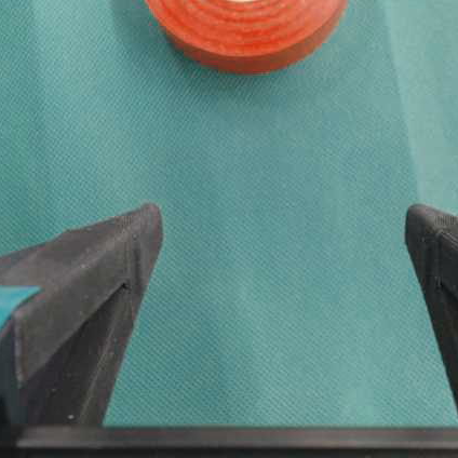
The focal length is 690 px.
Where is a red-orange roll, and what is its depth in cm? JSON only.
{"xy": [248, 5], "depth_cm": 22.6}
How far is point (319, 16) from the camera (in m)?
0.224
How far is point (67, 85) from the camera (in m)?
0.243
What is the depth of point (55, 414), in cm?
12.5
